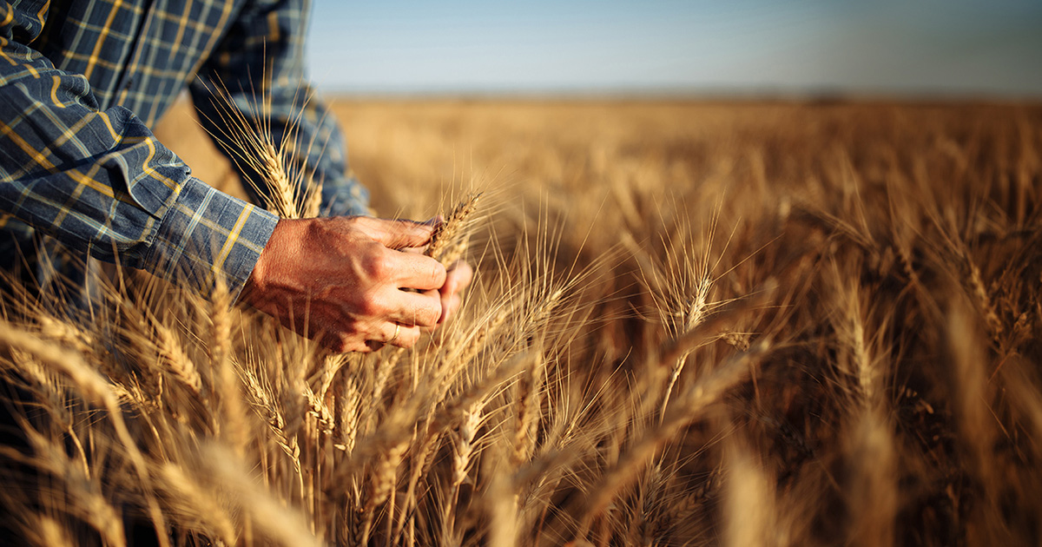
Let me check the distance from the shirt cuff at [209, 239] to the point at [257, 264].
3 centimetres.

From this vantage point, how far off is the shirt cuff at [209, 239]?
35 centimetres.

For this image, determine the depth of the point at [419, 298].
37 centimetres.

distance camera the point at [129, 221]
34 centimetres.

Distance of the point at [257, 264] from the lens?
35 centimetres.

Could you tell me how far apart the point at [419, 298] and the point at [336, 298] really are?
6 centimetres.

